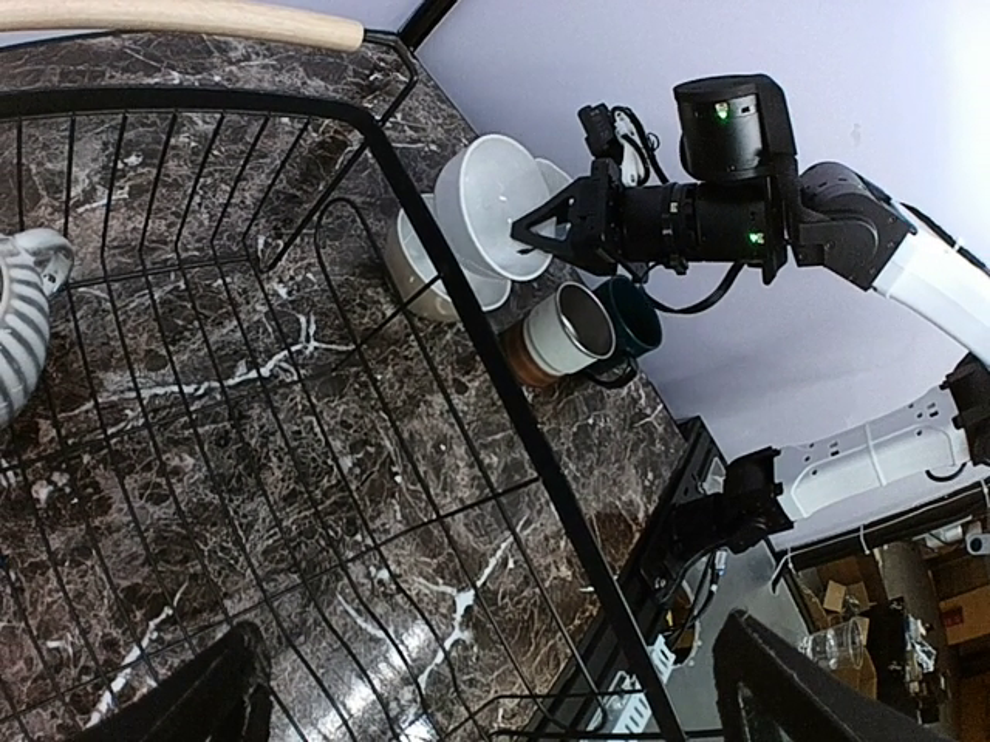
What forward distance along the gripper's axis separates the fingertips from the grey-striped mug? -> 0.125 metres
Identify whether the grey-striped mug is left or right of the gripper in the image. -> left
